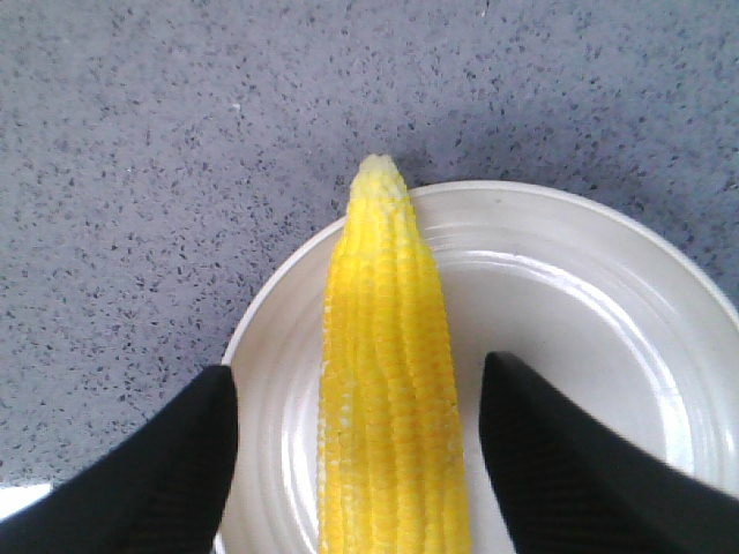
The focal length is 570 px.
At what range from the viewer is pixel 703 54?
0.23 m

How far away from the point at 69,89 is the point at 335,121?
128mm

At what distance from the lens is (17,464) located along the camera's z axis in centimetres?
24.9

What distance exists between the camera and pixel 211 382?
103 mm

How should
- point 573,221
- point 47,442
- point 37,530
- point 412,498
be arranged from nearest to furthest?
point 37,530 → point 412,498 → point 573,221 → point 47,442

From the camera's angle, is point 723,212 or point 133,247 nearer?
point 723,212

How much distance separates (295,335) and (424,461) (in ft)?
0.23

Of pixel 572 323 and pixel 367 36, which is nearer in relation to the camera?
pixel 572 323

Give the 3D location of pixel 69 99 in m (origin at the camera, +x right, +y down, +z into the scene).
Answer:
(-0.133, -0.071, 0.268)

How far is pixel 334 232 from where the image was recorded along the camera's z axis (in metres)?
0.21

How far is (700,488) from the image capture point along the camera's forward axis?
0.07 m

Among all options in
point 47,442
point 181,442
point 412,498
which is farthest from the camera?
point 47,442

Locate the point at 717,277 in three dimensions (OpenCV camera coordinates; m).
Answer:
(0.134, 0.009, 0.215)

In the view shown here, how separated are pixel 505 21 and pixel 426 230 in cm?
9.9

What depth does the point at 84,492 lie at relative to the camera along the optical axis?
0.07 m

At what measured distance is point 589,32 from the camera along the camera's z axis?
9.21 inches

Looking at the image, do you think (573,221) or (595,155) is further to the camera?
(595,155)

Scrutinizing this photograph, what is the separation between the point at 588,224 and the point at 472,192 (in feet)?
0.13

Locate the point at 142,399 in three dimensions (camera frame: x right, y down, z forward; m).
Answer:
(-0.090, 0.062, 0.244)

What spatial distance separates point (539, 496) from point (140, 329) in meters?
0.20

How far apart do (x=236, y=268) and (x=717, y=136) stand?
0.646 feet

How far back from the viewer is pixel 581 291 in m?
0.21

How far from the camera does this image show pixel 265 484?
21.8 centimetres
